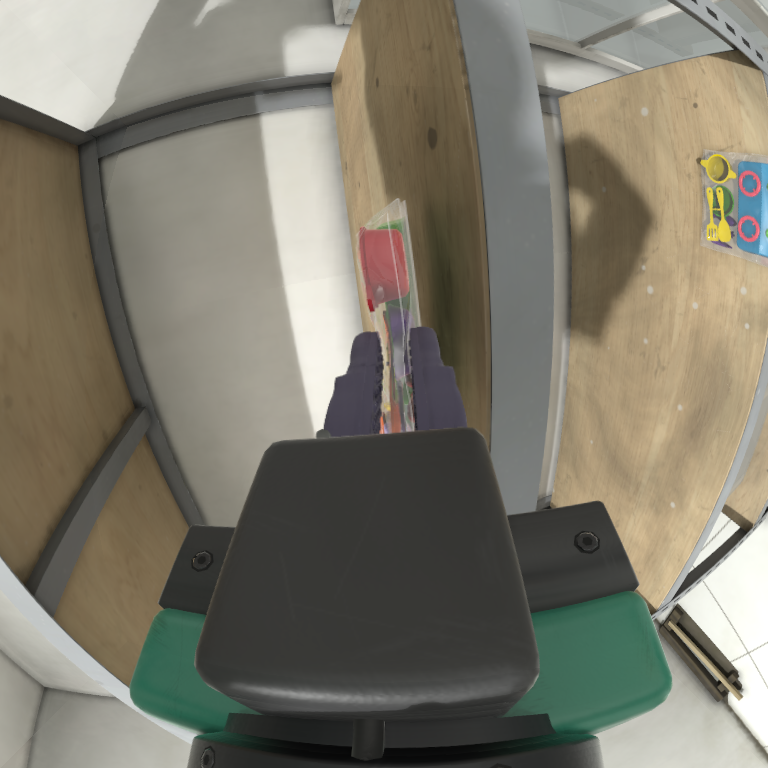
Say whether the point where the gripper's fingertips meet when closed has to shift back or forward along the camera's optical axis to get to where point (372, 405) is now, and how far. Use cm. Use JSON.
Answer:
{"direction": "back", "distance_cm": 5.2}

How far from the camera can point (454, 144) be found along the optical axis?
0.532 ft

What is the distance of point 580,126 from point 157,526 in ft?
3.12

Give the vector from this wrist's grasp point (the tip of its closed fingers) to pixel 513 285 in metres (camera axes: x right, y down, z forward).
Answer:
(0.059, -0.032, 0.008)

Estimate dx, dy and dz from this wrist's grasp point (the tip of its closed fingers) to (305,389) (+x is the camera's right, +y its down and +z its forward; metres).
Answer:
(-0.130, 0.025, 0.426)

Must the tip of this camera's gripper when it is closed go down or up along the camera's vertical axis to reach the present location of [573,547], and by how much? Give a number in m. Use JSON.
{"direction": "down", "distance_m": 0.043}

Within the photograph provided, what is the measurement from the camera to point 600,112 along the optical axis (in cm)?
42.0

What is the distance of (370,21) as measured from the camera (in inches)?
8.39

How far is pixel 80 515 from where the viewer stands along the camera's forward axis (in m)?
0.29

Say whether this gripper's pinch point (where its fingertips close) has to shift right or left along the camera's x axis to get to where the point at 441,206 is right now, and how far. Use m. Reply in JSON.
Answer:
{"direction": "right", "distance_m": 0.027}

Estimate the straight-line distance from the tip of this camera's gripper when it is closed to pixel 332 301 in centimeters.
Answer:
40.8

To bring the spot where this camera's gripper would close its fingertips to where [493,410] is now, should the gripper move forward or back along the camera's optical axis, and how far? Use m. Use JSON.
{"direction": "forward", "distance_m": 0.032}

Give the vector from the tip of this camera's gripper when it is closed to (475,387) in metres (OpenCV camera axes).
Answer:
(0.046, 0.019, 0.042)

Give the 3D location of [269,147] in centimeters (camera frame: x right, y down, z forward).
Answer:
(-16.1, -33.2, 44.6)

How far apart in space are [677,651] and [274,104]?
1.83 m

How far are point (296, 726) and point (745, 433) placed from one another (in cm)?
56.1

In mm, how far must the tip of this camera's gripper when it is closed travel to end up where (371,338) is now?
15

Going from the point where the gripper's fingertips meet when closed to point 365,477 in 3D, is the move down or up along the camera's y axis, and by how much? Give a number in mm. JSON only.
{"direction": "down", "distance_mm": 28}

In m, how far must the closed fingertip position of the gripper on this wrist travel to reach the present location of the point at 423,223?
0.11

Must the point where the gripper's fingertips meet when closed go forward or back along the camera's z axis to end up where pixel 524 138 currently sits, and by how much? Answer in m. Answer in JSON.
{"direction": "back", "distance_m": 0.020}
